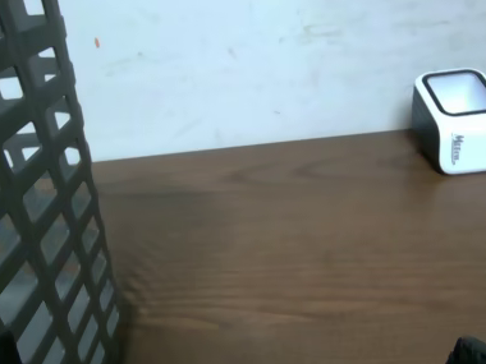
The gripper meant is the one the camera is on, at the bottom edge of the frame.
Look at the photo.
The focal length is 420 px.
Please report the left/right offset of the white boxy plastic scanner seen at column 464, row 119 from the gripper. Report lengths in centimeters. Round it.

24 centimeters right

